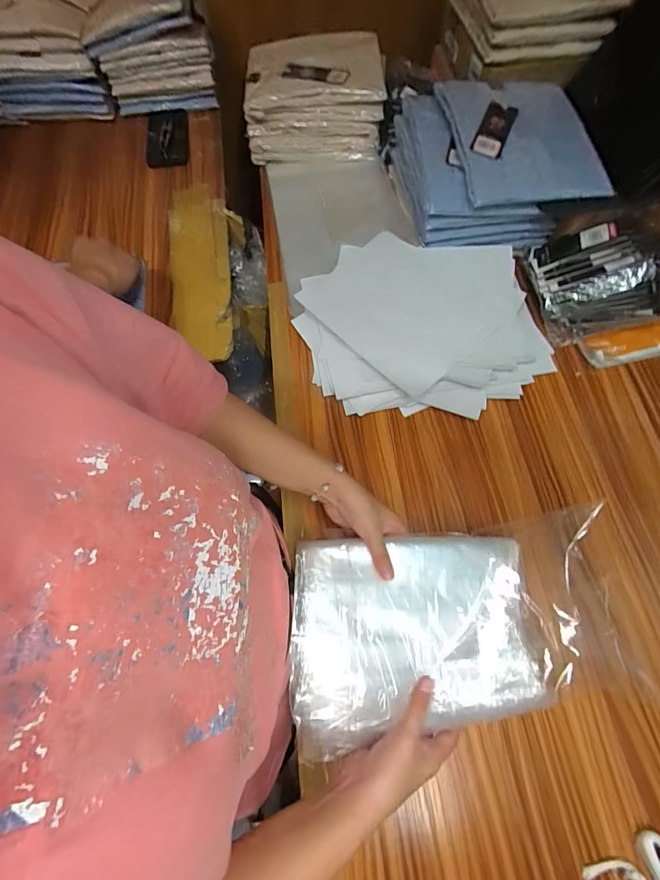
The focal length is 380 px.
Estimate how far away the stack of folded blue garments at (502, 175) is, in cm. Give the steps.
Edge pixels: (390, 169), (605, 171)
Physical span ~ 34.9 cm
Span in the image = sqrt((605 - 390)**2 + (171 - 169)**2) = 215 px
Depth = focal length * physical span / span in the image = 380 * 34.9 / 215 = 61.7 cm
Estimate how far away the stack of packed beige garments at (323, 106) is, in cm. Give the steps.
Edge pixels: (244, 98), (386, 98)
Physical span ~ 27.6 cm
Span in the image = 386 - 244 = 142 px
Depth = focal length * physical span / span in the image = 380 * 27.6 / 142 = 73.9 cm
